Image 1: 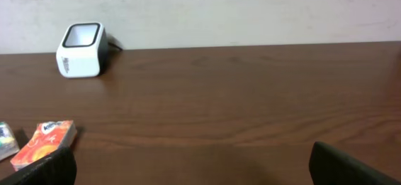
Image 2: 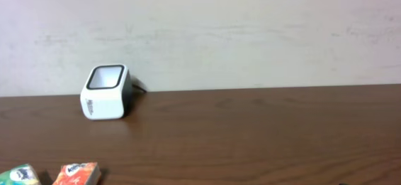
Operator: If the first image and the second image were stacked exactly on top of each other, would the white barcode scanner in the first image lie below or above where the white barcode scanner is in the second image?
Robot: above
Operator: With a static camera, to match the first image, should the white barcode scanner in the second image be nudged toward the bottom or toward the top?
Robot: toward the top
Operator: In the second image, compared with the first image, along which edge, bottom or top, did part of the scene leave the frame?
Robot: bottom
